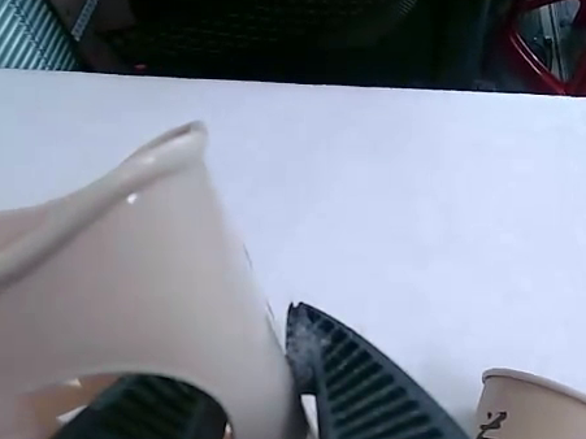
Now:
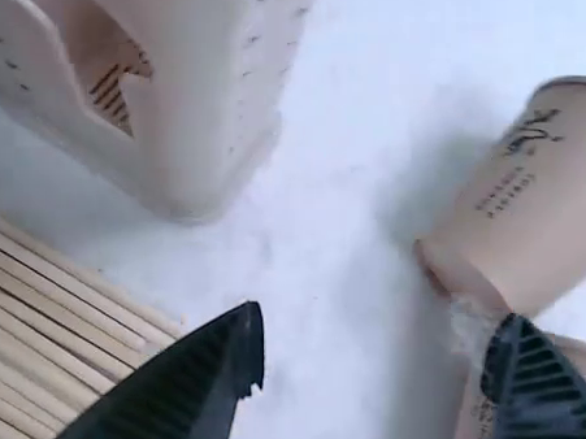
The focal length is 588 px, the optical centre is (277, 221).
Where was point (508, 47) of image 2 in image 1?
[453, 289]
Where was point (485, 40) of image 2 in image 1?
[429, 291]
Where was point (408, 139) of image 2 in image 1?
hidden
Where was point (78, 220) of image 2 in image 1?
out of view
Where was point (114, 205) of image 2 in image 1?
out of view
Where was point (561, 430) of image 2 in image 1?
on the gripper
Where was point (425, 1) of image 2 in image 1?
[364, 274]
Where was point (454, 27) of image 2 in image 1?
[397, 289]
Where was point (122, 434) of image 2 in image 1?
on the gripper
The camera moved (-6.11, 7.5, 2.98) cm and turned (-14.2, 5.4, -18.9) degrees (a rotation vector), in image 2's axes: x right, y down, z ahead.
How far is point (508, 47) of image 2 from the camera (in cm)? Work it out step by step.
In image 1: (453, 289)
Lens distortion: small
With the camera's turn undone = (453, 289) rotated by (14.2, -5.4, 18.9) degrees = (387, 188)
Disparity in y = 188 - 47 = 141 px
Pixels from centre = 188 - 221 = -33 px
Depth = (focal length * move down - pixels from centre * move ahead) / disparity = (588 * 7.5 - (-33) * 2.98) / 141 = (4410 - (-98.34)) / 141 = 4508.34 / 141 = 32.0 cm
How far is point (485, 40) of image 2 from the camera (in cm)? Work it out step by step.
In image 1: (429, 291)
Lens distortion: small
With the camera's turn undone = (429, 291) rotated by (14.2, -5.4, 18.9) degrees = (365, 183)
Disparity in y = 183 - 40 = 143 px
Pixels from centre = 183 - 221 = -38 px
Depth = (focal length * move down - pixels from centre * move ahead) / disparity = (588 * 7.5 - (-38) * 2.98) / 143 = (4410 - (-113.24)) / 143 = 4523.24 / 143 = 31.6 cm
